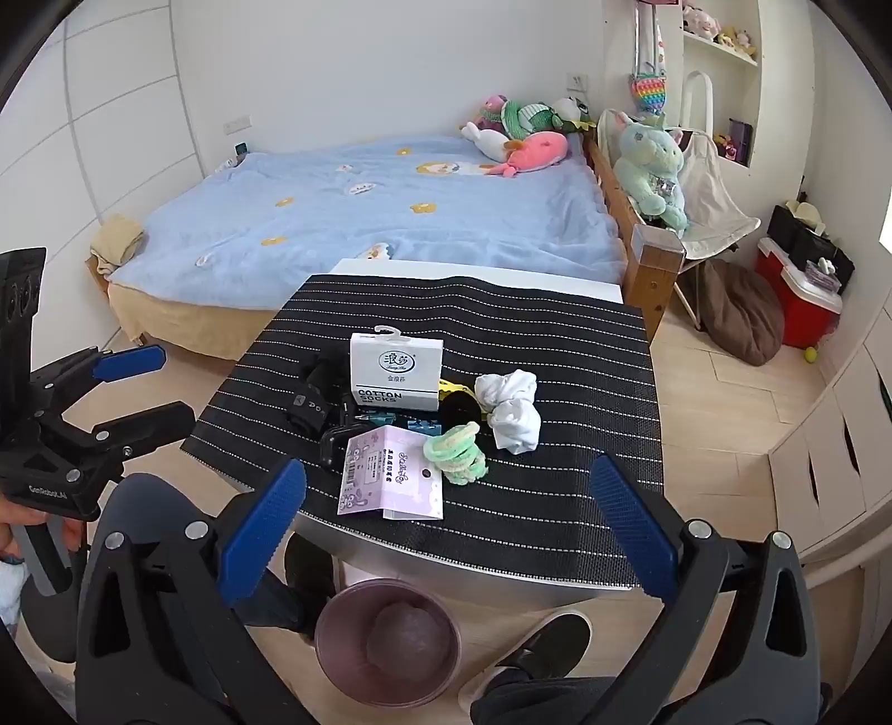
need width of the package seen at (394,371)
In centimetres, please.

6.5 cm

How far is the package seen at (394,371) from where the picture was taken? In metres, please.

0.239 m

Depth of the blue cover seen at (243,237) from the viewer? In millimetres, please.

746 mm

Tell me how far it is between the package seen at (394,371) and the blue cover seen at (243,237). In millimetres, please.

783 mm

